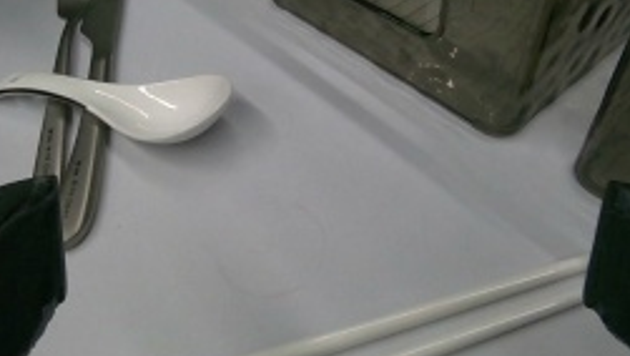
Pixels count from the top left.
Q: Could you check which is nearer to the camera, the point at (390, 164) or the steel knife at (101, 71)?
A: The point at (390, 164)
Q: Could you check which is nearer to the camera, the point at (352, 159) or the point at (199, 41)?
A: The point at (352, 159)
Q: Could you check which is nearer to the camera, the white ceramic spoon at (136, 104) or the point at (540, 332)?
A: The point at (540, 332)
